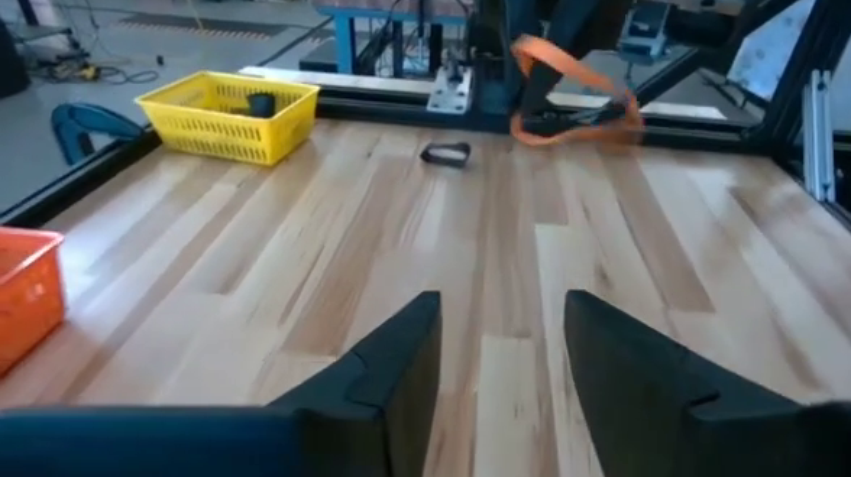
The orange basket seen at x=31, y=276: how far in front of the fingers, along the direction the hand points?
14.3 centimetres

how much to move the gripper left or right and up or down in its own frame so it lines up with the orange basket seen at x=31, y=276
Left by 25.9 centimetres, down by 5.9 centimetres

